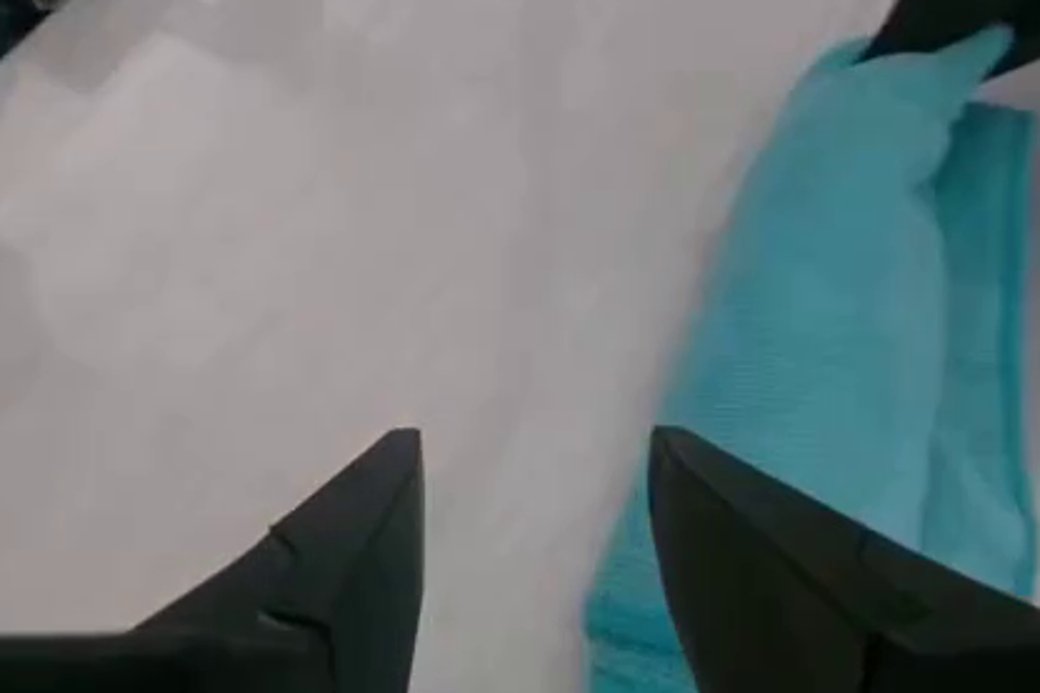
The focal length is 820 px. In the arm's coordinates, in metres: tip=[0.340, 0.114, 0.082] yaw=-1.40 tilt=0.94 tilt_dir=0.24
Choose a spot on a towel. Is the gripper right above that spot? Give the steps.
Towel: at (883, 321)
Going straight down, the gripper lands at: (535, 627)
Offset right in the image ≈ 0.078 m
Offset up in the image ≈ 0.053 m
Image right, in the arm's axes = (cos(yaw), sin(yaw)) = (cos(-1.40), sin(-1.40)) = (0.170, -0.985)
Image up, in the arm's axes = (-sin(yaw), cos(yaw)) = (0.985, 0.170)
Move = offset right · image right + offset up · image up = 0.078 · (0.170, -0.985) + 0.053 · (0.985, 0.170) = (0.065, -0.068) m
Target = tip + move = (0.340, 0.114) + (0.065, -0.068) = (0.405, 0.046) m
Length of the move = √(0.065² + (-0.068)²) = 0.094 m
Lined up (within 0.02 m)? 0.094 ≥ 0.02, so no
